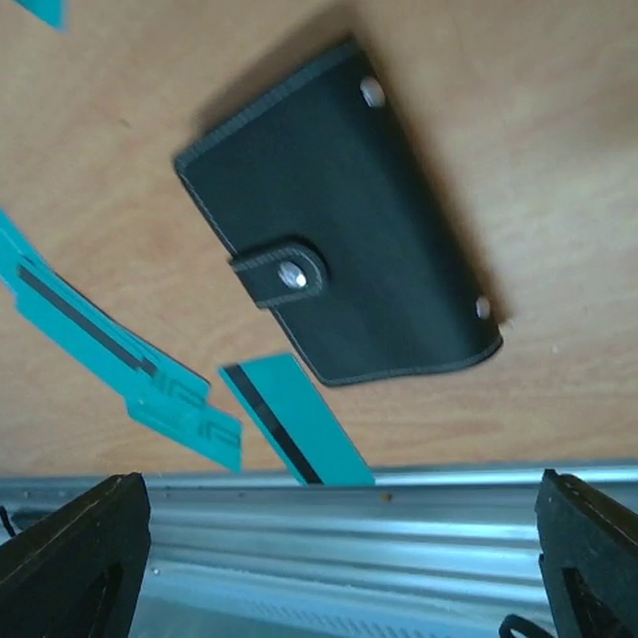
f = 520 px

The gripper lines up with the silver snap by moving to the left.
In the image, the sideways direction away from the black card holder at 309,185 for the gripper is right.
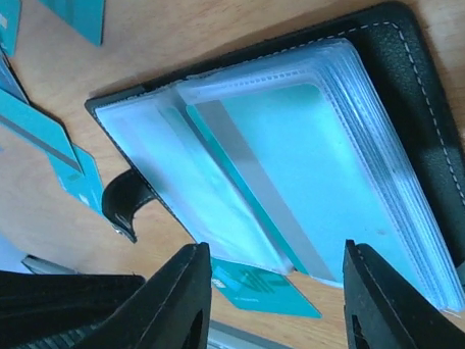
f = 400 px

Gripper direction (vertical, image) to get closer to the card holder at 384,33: up.
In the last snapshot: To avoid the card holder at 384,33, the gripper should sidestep left.
